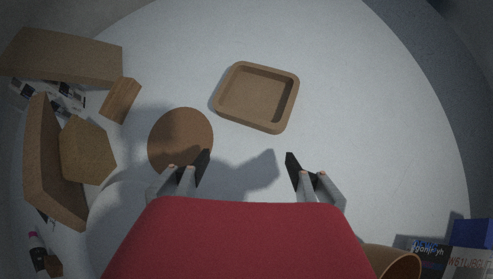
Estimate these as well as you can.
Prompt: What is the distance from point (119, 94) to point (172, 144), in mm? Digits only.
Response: 130

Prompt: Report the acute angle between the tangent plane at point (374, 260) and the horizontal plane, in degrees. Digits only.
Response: 89

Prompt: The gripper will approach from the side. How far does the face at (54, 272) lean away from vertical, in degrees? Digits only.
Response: 0

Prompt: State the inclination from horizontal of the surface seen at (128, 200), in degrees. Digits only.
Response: 51

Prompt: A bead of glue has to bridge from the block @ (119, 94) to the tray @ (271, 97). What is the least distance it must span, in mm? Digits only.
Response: 145

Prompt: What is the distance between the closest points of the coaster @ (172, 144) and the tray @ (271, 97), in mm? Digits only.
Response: 13

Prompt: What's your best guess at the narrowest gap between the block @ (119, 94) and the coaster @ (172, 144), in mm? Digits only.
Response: 68

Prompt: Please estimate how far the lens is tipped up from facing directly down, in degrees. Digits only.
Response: 19

